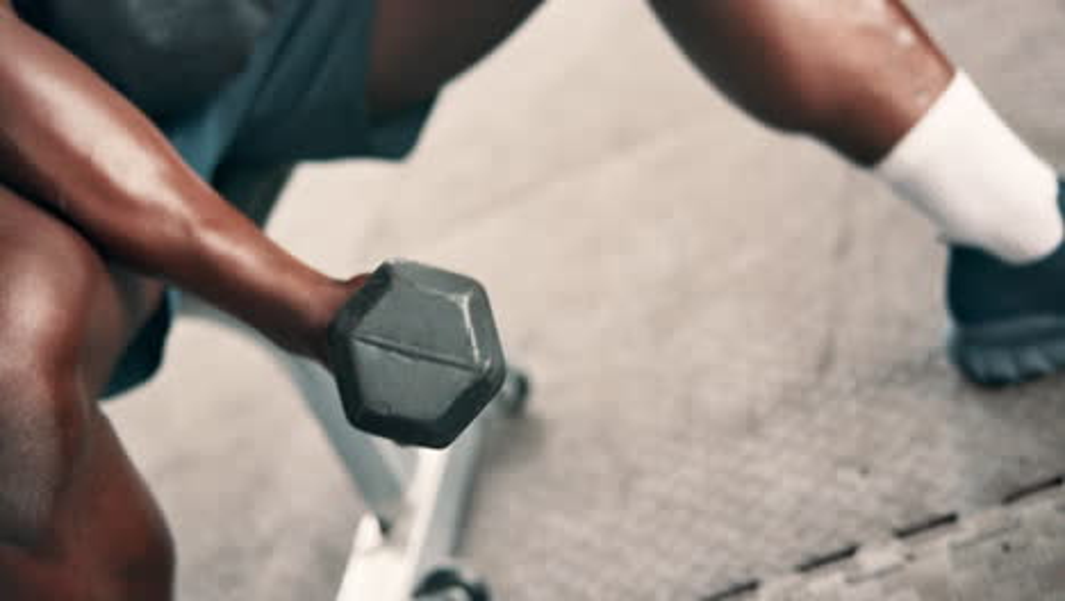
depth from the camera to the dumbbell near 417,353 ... 119.0 cm.
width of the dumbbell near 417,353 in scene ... 13.0 cm.
